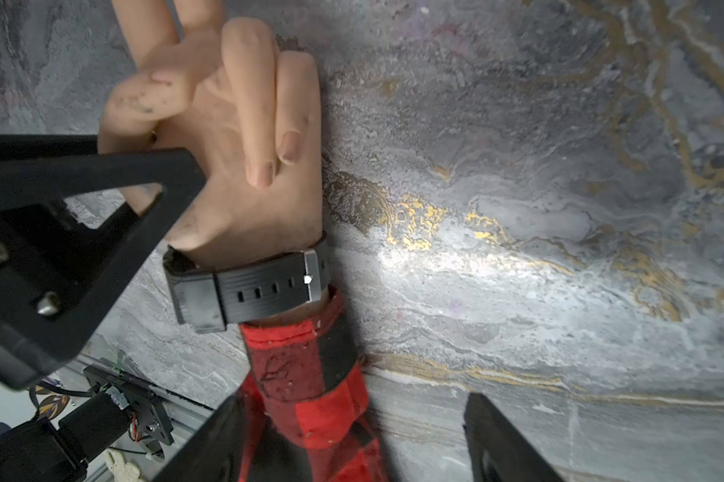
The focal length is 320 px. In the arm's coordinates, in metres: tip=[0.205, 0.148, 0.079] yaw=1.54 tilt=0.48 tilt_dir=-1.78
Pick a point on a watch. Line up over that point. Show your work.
Watch: at (255, 287)
Going straight down, the gripper lands at: (431, 289)
Error right in the picture ≈ -0.068 m
Error up in the picture ≈ 0.006 m
Picture right, in the arm's axes = (cos(yaw), sin(yaw)) = (cos(1.54), sin(1.54)) = (0.031, 1.000)
Picture up, in the arm's axes = (-sin(yaw), cos(yaw)) = (-1.000, 0.031)
Move = error right × picture right + error up × picture up = -0.068 × (0.031, 1.000) + 0.006 × (-1.000, 0.031) = (-0.008, -0.068) m
Goal = tip + move = (0.205, 0.148) + (-0.008, -0.068) = (0.197, 0.080) m
Distance to move = √((-0.008)² + (-0.068)²) = 0.068 m
Lined up already (within 0.02 m)? 0.068 ≥ 0.02, so no
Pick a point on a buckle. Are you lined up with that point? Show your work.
Buckle: at (312, 279)
Going straight down, the gripper lands at: (431, 289)
Error right in the picture ≈ -0.050 m
Error up in the picture ≈ 0.005 m
Picture right, in the arm's axes = (cos(yaw), sin(yaw)) = (cos(1.54), sin(1.54)) = (0.031, 1.000)
Picture up, in the arm's axes = (-sin(yaw), cos(yaw)) = (-1.000, 0.031)
Move = error right × picture right + error up × picture up = -0.050 × (0.031, 1.000) + 0.005 × (-1.000, 0.031) = (-0.007, -0.050) m
Goal = tip + move = (0.205, 0.148) + (-0.007, -0.050) = (0.198, 0.098) m
Distance to move = √((-0.007)² + (-0.050)²) = 0.050 m
Lined up (within 0.02 m)? 0.050 ≥ 0.02, so no
